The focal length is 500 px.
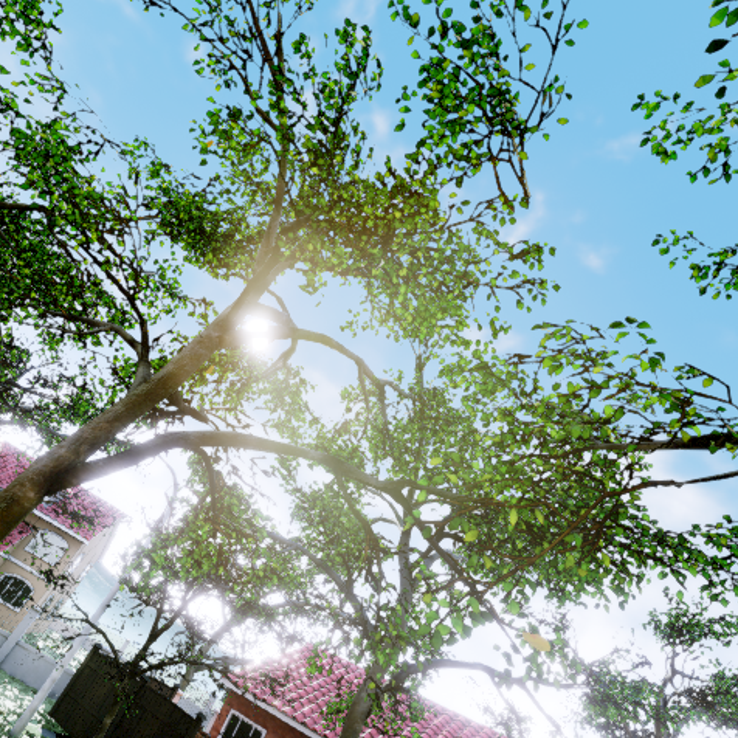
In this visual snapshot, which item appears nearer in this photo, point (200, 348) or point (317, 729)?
point (200, 348)

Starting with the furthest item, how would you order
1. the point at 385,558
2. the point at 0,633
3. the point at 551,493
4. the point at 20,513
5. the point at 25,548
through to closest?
the point at 25,548 > the point at 0,633 > the point at 385,558 > the point at 551,493 > the point at 20,513

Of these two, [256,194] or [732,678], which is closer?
[256,194]

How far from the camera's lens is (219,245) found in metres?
11.3

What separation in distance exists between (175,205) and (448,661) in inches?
539

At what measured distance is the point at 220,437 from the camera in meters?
7.32

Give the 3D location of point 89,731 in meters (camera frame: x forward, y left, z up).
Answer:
(16.00, 9.58, -12.33)

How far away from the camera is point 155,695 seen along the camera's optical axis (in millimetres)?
16172

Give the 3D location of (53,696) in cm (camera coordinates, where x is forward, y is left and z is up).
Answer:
(2003, 1358, -1405)

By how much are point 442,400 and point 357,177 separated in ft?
26.5

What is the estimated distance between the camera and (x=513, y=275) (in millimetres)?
8362

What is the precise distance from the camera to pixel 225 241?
12.3 metres

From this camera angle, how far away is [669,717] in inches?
565

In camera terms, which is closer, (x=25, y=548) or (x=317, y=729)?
(x=317, y=729)

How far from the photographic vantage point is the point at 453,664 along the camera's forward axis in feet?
44.5

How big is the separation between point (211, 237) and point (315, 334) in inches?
141

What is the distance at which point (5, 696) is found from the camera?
1657 cm

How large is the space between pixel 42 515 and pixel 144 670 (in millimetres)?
22374

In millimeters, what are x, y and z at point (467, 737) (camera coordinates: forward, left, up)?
(20330, -3903, -14987)

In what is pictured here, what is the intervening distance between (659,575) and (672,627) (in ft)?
48.6

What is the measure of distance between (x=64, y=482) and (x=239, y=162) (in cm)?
814

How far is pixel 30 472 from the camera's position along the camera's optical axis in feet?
20.2

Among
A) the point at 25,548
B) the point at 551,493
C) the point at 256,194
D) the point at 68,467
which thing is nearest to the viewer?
the point at 68,467
